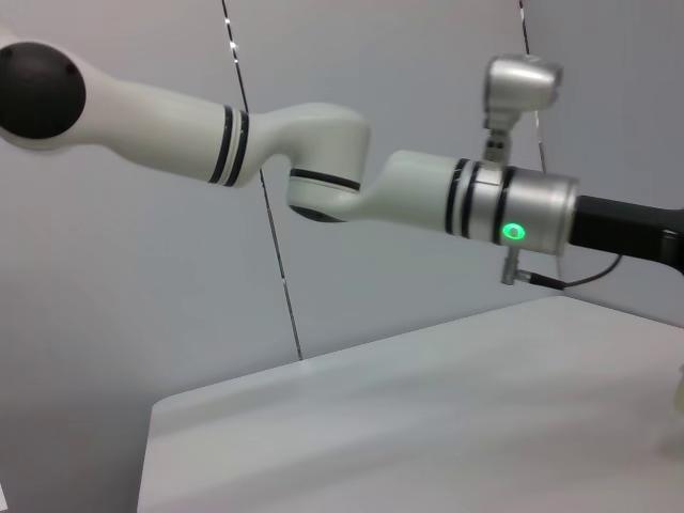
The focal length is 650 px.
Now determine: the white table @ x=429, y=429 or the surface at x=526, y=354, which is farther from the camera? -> The surface at x=526, y=354.
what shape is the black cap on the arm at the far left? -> The black cap is round.
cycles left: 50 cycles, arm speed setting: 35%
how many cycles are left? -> There are 50 cycles left.
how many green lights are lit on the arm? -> There is one green light lit on the arm.
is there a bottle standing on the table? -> No, there is no bottle on the table.
